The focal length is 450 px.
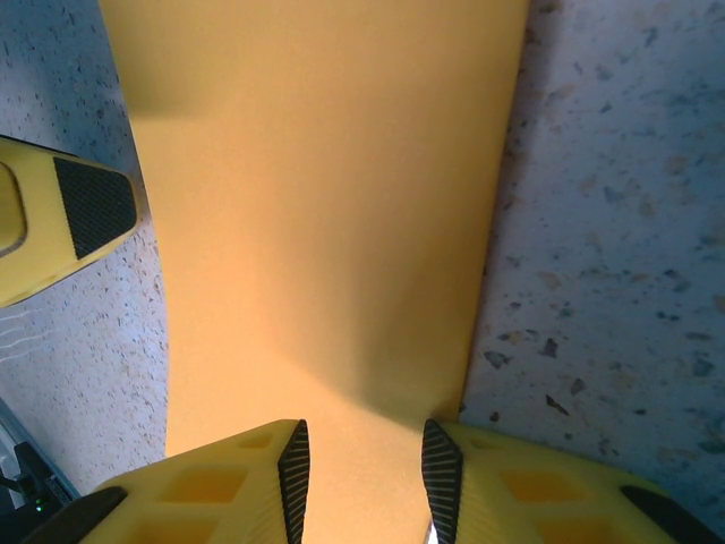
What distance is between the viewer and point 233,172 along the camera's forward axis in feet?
0.35

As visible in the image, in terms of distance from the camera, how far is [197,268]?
0.13 m

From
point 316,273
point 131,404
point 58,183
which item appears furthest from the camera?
point 131,404

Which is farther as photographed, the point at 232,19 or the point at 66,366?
the point at 66,366

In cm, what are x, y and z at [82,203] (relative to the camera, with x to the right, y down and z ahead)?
(-8.0, -2.1, 12.5)

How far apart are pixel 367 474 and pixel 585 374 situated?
0.199 ft

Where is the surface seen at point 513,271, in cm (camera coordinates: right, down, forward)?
(2.4, -0.1, 7.2)

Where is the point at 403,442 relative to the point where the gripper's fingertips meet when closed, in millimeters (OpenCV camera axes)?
(7, 2, 4)

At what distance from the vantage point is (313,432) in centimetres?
11.6

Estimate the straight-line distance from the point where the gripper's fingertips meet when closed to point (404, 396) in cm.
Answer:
1.2

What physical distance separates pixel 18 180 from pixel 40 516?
362mm

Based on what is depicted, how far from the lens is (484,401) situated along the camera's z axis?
0.270 feet

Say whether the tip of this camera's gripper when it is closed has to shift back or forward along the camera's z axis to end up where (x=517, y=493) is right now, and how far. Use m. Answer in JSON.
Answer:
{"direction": "back", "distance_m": 0.023}

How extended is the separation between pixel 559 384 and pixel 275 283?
0.219ft

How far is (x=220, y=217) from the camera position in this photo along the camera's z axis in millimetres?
115

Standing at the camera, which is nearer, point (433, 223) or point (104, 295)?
point (433, 223)

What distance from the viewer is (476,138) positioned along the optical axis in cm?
6.9

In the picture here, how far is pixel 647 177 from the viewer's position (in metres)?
0.06

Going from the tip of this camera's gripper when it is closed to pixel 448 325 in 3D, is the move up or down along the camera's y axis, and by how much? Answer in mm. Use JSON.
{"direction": "up", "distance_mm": 26}

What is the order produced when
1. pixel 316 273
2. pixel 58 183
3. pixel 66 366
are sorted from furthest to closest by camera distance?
pixel 66 366, pixel 58 183, pixel 316 273

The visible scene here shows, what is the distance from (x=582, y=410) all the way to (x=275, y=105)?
0.268ft

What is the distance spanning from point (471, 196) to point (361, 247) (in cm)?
2.5

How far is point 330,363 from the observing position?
0.341 ft

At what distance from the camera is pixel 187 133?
0.374 feet

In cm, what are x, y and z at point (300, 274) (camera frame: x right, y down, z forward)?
(-1.5, 0.0, 10.2)

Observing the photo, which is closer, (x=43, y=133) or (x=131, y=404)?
(x=43, y=133)

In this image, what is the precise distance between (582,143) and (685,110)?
12 mm
